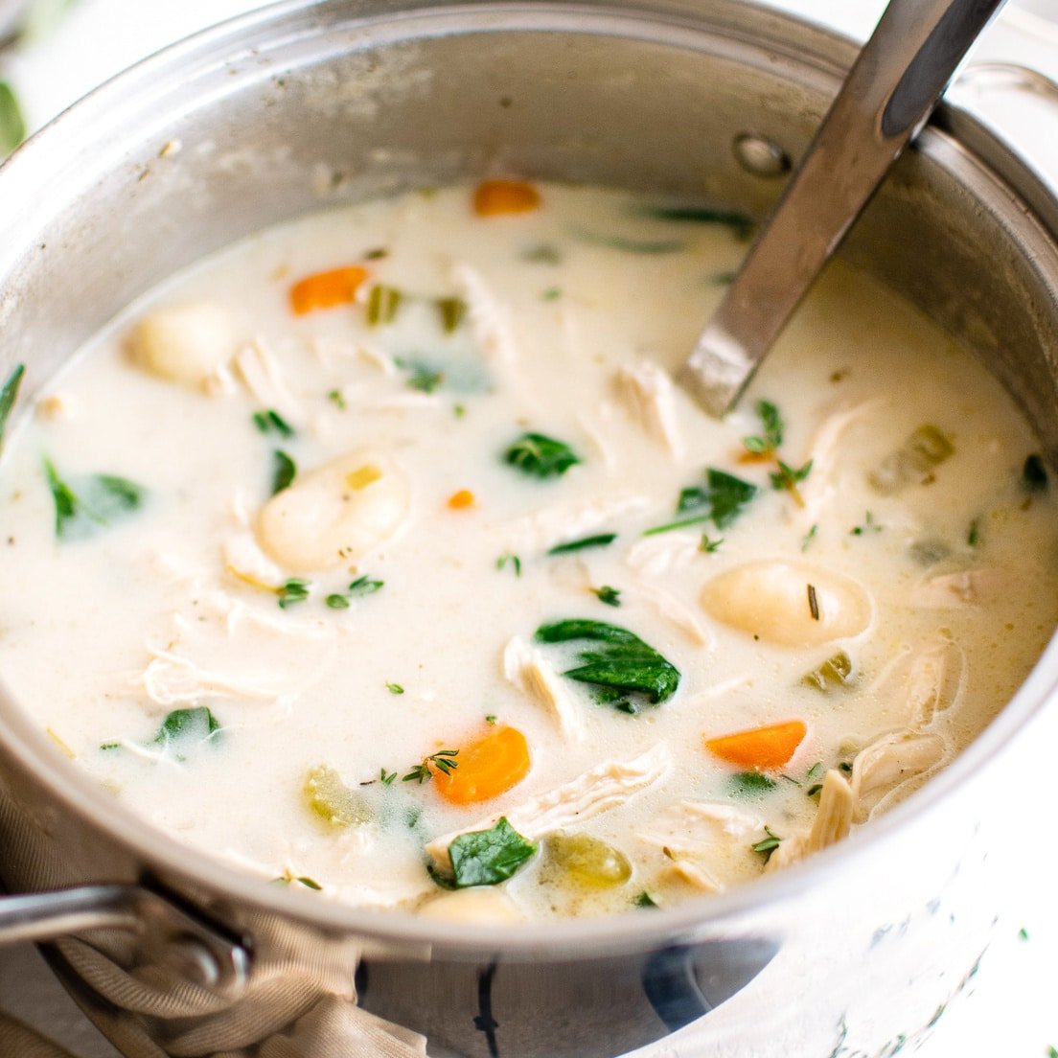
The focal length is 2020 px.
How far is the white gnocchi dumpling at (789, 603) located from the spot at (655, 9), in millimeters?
approx. 135 mm

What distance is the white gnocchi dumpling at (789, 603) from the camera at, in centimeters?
approx. 39.2 cm

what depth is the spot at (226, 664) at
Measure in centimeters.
approx. 39.1 cm

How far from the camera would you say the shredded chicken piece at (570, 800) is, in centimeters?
approx. 36.7 cm

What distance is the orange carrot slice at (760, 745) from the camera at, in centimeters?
approx. 37.6 cm

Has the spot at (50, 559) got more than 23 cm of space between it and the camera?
yes

